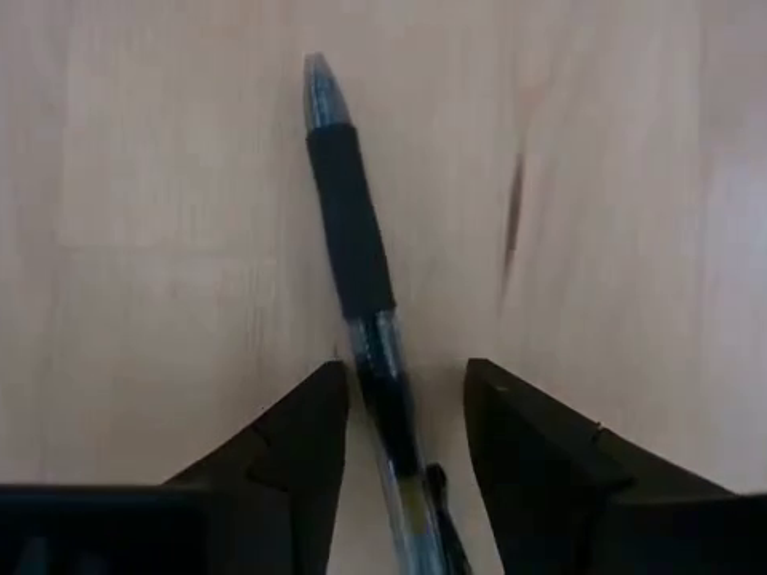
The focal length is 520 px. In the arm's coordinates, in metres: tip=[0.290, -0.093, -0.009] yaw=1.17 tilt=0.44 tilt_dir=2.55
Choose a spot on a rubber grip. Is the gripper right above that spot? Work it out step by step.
Rubber grip: at (360, 270)
Spot straight below the gripper: (392, 383)
Offset right in the picture ≈ -0.008 m
Offset up in the picture ≈ 0.023 m
Picture right, in the arm's axes = (cos(yaw), sin(yaw)) = (cos(1.17), sin(1.17)) = (0.390, 0.921)
Picture up, in the arm's axes = (-sin(yaw), cos(yaw)) = (-0.921, 0.390)
Move = offset right * picture right + offset up * picture up = -0.008 * (0.390, 0.921) + 0.023 * (-0.921, 0.390) = (-0.024, 0.002) m
Goal = tip + move = (0.290, -0.093) + (-0.024, 0.002) = (0.266, -0.091) m
Length of the move = sqrt((-0.024)^2 + 0.002^2) = 0.024 m
Lined up (within 0.02 m)? 0.024 >= 0.02, so no
